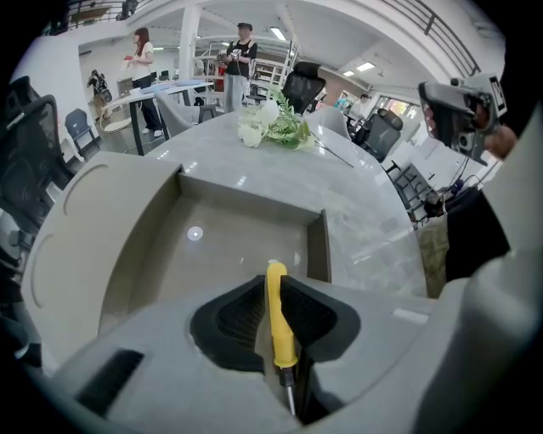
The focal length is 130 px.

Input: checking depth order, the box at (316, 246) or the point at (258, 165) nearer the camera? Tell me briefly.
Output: The box at (316, 246), by the look of it.
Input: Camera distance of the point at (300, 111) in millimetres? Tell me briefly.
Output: Around 1060mm.
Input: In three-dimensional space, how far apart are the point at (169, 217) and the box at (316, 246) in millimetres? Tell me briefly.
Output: Straight line: 175mm.
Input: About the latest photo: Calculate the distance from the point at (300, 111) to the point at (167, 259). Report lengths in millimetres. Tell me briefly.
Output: Looks like 1523mm.
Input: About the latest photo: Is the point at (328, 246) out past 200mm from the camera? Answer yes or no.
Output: No.
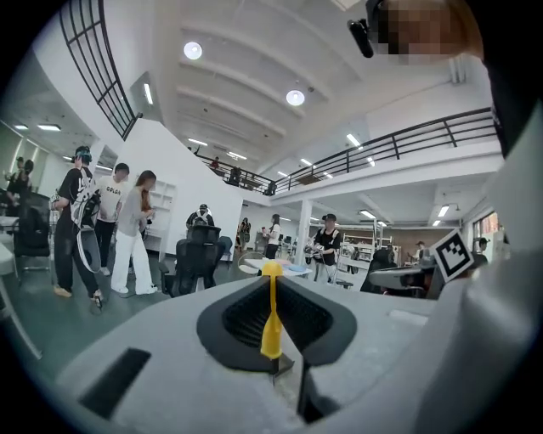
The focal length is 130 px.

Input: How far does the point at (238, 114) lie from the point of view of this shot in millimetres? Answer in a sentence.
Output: The camera is 4719mm from the point at (238, 114).
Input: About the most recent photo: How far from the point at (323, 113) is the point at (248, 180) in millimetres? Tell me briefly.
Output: Close to 4410mm.
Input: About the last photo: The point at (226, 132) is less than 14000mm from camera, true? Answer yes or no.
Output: Yes.
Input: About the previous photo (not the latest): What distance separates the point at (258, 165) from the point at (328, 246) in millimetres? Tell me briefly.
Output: Around 178mm.
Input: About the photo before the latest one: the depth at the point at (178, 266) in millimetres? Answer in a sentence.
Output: It's roughly 110mm from the lens.
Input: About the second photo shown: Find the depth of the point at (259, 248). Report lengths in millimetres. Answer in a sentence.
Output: It's 6493mm away.
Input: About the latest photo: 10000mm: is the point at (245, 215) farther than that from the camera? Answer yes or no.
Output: No.
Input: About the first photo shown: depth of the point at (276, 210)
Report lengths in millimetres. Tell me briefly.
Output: Depth: 147mm.
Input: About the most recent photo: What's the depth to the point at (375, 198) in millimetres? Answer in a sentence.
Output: It's about 3432mm away.
